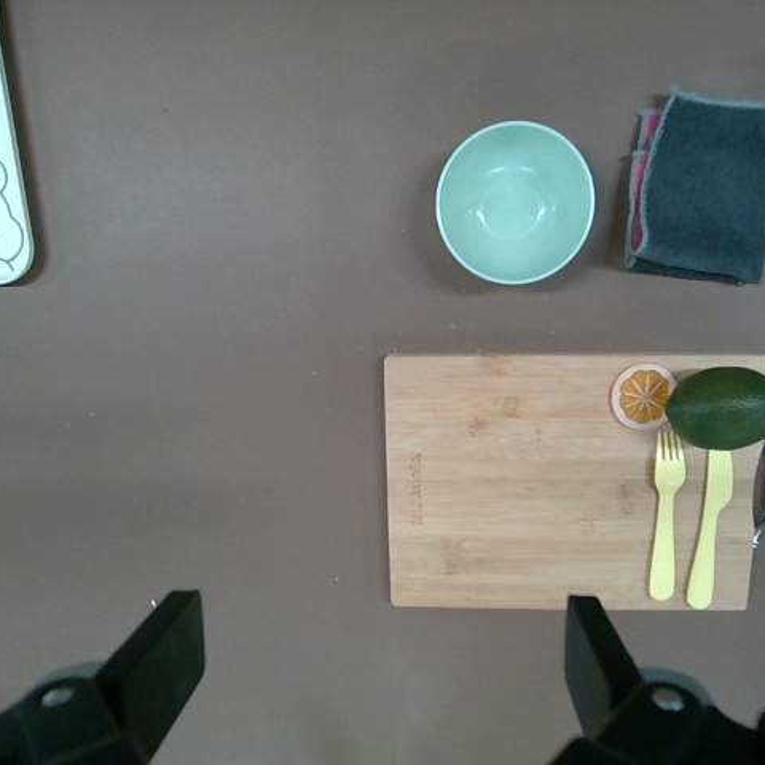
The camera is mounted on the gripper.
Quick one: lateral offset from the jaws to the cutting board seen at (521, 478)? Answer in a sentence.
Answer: The off-center distance of the cutting board seen at (521, 478) from the gripper centerline is 9.5 cm right.
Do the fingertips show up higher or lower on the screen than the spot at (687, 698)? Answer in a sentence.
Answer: In the image, the fingertips appear higher than the spot at (687, 698).
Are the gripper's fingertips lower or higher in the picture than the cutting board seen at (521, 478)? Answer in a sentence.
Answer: In the picture, the gripper's fingertips appear lower than the cutting board seen at (521, 478).
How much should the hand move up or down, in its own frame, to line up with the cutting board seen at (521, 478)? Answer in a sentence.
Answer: In the gripper's own frame, the vertical correction needed to align with the cutting board seen at (521, 478) is 6.8 cm down.
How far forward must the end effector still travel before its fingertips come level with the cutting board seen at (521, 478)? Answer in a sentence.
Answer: Measured along the approach axis, the fingertips are short of the cutting board seen at (521, 478) by 38.0 cm.
